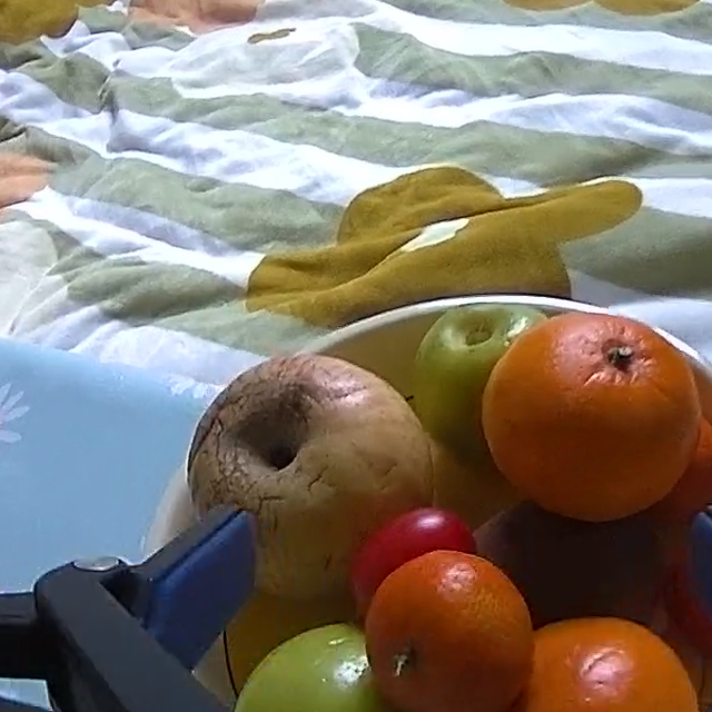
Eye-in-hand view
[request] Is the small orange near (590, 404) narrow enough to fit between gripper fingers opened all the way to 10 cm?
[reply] yes
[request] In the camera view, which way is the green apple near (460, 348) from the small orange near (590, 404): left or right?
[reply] left
